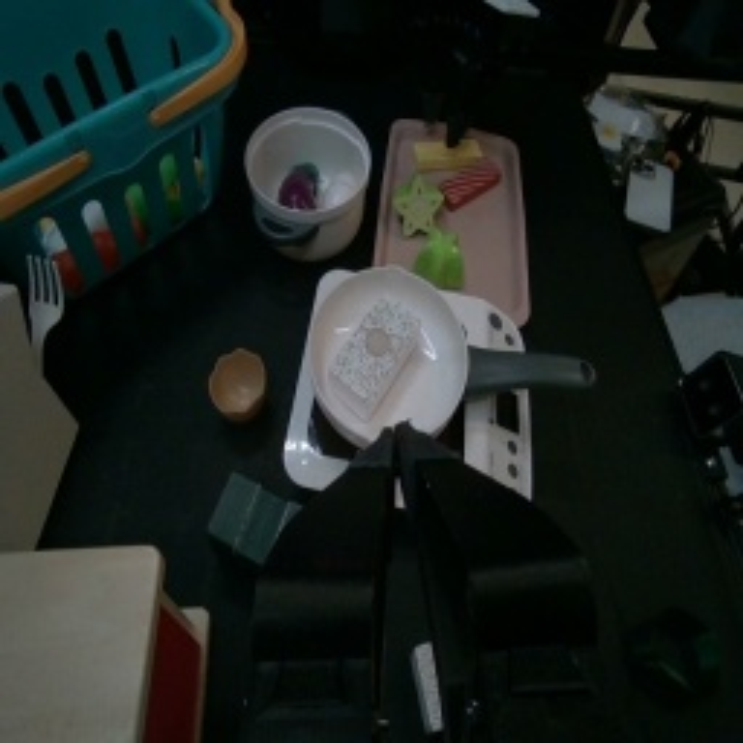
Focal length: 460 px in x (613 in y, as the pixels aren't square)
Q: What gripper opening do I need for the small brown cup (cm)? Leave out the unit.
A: 4.5
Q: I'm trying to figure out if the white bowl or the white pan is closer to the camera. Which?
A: white pan
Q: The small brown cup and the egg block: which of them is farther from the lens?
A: egg block
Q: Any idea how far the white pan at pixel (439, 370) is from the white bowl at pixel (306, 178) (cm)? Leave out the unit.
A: 22.7
